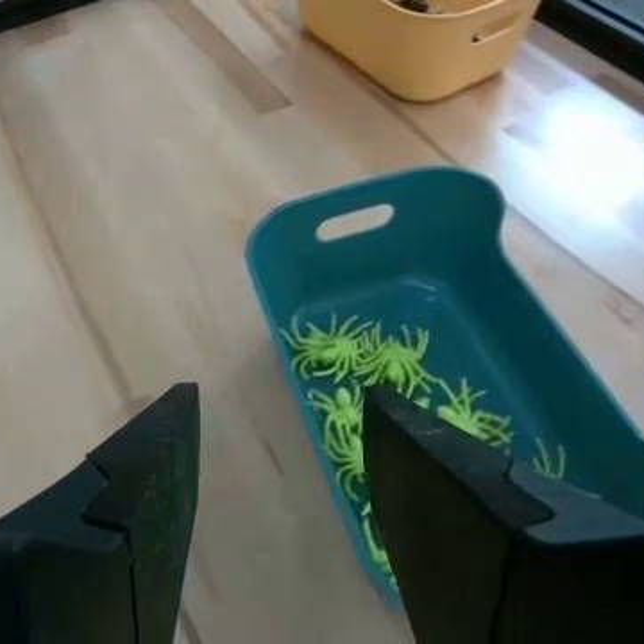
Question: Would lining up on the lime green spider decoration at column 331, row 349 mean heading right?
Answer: Yes

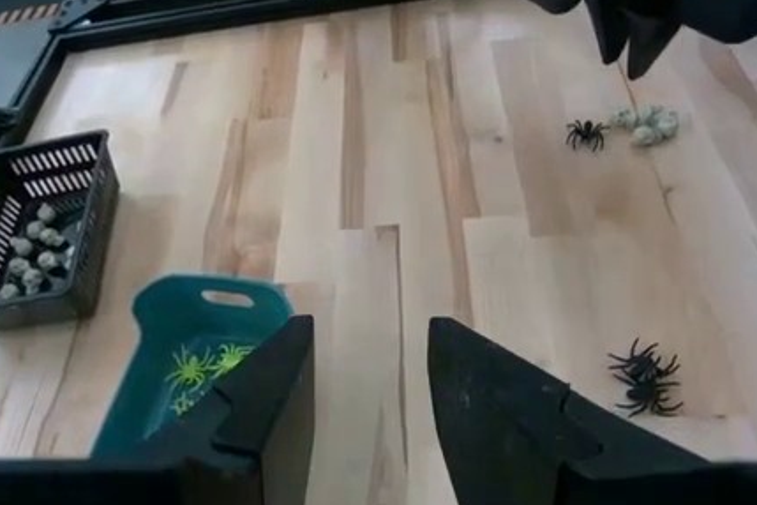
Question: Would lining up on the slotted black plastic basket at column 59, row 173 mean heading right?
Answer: No

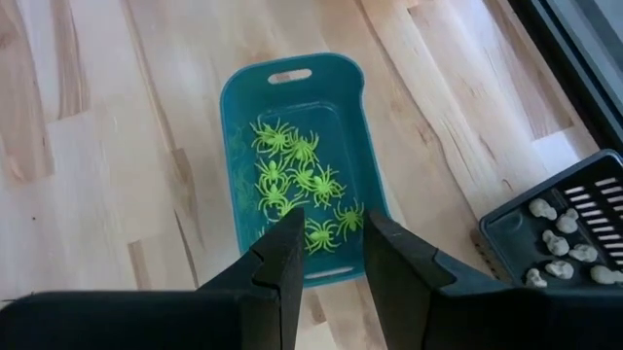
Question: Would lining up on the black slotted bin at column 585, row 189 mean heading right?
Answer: Yes

